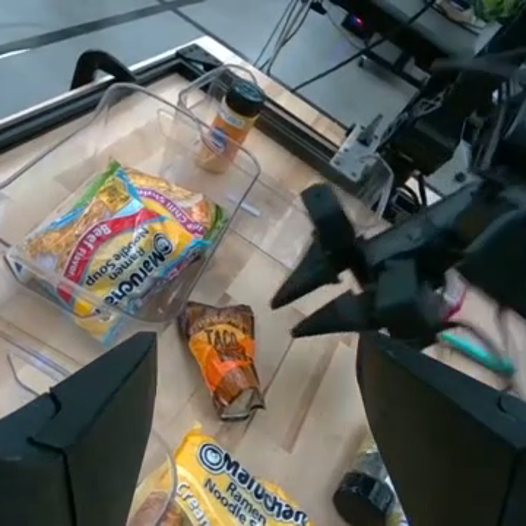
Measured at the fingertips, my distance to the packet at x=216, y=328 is 13 inches.
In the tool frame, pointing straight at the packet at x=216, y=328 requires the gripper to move down.
